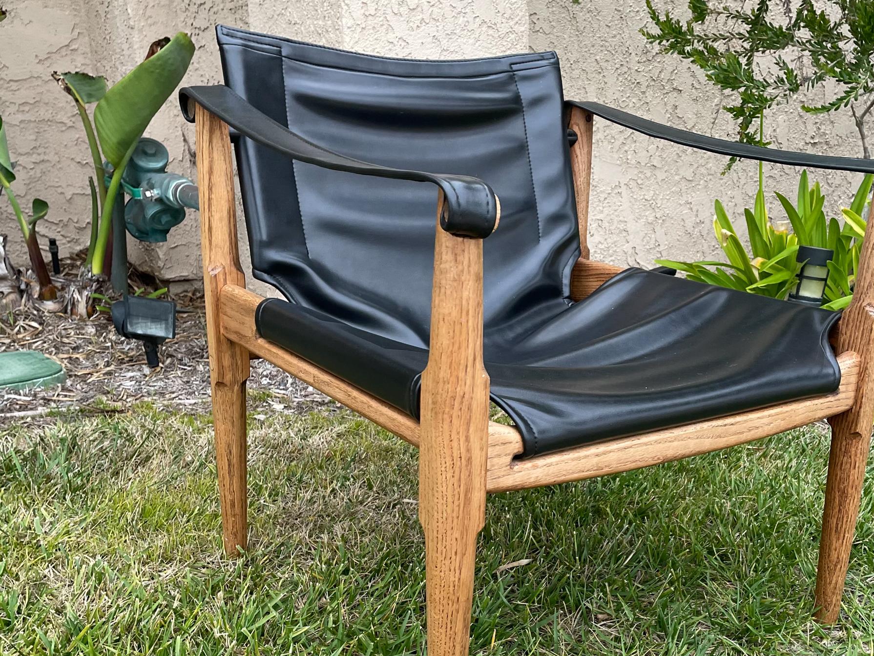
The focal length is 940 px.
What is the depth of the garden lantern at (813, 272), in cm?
244.3
